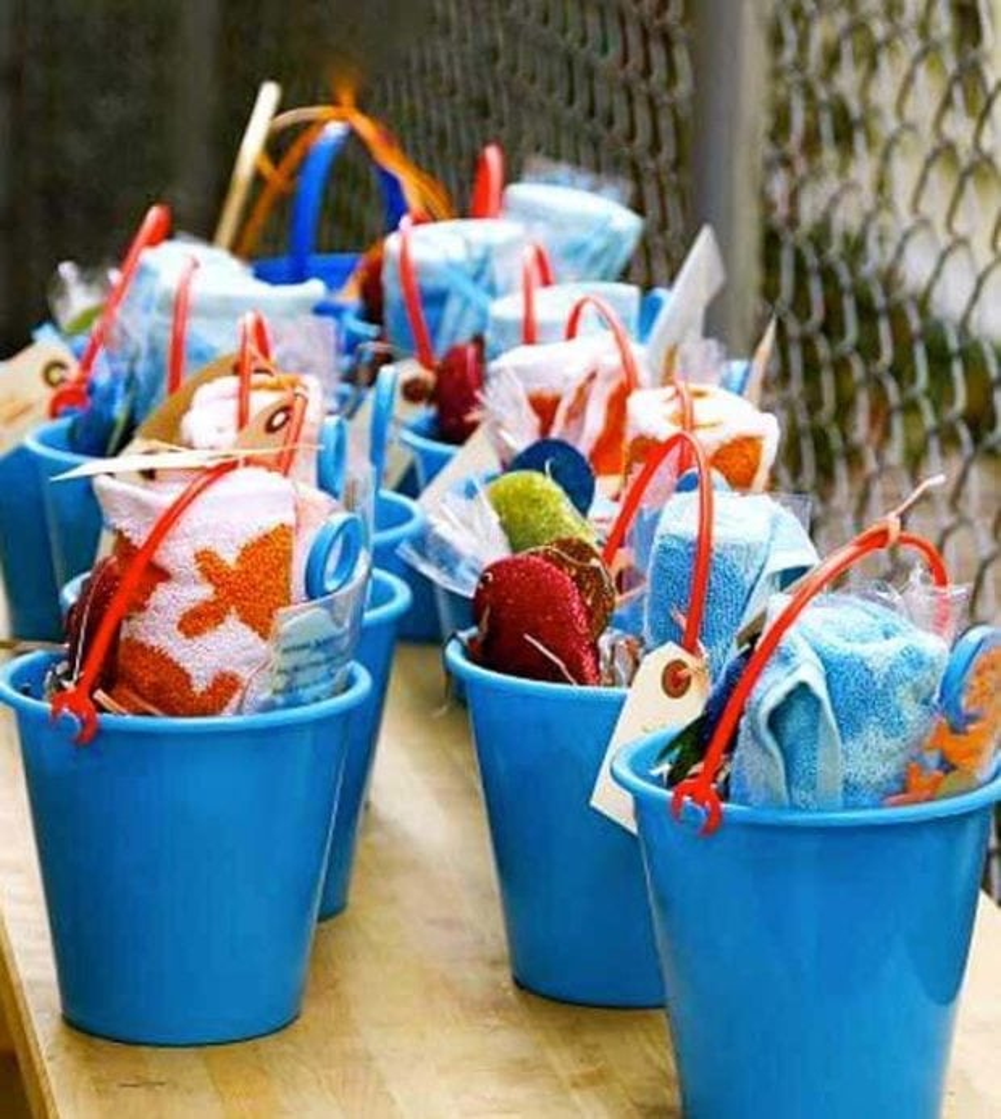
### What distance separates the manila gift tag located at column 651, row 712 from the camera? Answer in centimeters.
207.3 centimeters

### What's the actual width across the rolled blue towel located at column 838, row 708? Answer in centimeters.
10.6 centimeters

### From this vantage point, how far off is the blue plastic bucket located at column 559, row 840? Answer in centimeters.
216.2 centimeters

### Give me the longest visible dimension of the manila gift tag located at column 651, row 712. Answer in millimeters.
87 millimeters

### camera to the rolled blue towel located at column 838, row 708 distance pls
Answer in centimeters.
192.6 centimeters

